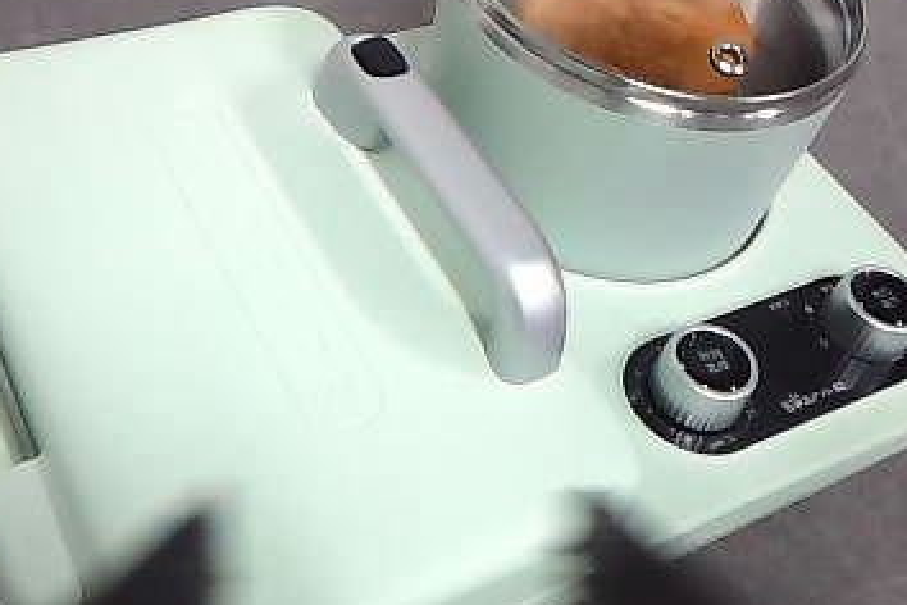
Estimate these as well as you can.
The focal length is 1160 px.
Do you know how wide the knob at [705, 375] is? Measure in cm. 3.2 centimetres
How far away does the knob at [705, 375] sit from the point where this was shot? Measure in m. 0.394 metres
